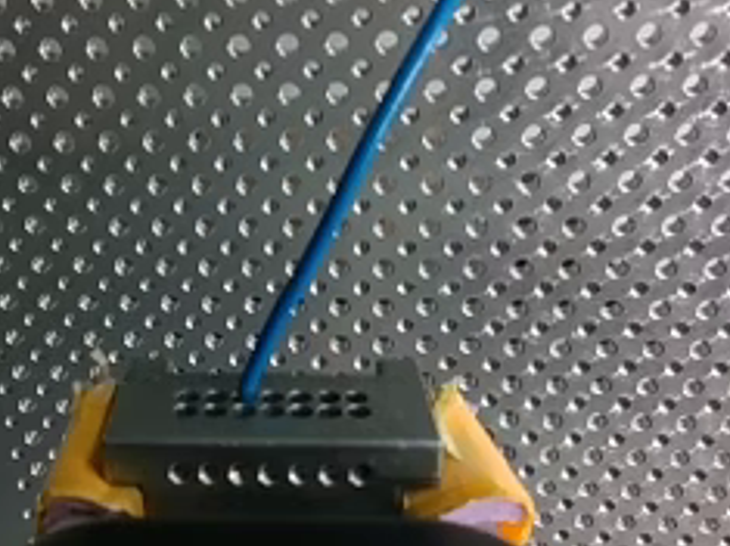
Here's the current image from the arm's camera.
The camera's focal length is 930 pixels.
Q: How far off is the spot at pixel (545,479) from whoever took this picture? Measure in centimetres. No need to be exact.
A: It's about 48 cm away.
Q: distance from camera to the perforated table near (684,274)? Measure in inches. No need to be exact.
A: Maybe 17 in.
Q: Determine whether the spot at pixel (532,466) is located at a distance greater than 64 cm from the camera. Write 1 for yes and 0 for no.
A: 0
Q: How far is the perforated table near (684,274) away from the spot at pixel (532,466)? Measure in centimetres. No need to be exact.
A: Approximately 12 cm.
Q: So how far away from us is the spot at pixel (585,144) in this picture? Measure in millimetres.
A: It's 400 mm away.
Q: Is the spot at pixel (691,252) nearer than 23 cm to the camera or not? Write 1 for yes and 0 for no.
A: 0
